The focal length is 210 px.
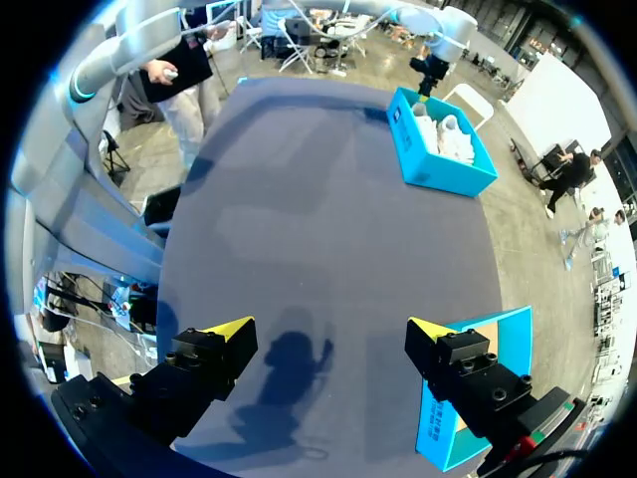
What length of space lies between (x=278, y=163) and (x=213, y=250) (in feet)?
0.944

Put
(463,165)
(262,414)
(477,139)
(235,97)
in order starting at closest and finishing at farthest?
(262,414) → (463,165) → (477,139) → (235,97)

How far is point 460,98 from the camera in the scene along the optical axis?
2.554 meters

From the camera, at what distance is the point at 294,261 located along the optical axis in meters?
0.453

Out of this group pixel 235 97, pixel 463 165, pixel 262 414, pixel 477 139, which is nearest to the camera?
pixel 262 414

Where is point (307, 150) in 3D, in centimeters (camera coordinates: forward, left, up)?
(56.5, 7.4, 27.3)

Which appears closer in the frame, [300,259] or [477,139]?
[300,259]

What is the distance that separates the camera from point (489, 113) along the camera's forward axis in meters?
1.167

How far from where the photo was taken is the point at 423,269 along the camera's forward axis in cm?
49.4

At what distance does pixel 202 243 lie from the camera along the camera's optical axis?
16.96 inches

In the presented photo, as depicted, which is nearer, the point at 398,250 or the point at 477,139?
the point at 398,250

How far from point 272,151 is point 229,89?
2.308 metres

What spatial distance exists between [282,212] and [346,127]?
1.262ft

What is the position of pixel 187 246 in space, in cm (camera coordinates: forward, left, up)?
(42.1, 35.1, -0.4)

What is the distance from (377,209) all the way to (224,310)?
0.442m

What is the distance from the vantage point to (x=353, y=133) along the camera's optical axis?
2.037ft

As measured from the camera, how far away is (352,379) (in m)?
0.383

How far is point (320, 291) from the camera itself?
440 mm

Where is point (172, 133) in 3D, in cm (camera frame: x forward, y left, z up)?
(142.4, 160.6, 111.4)

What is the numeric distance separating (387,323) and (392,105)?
2.383ft

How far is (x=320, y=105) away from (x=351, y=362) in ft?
2.698

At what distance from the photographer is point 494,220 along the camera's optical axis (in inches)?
65.38
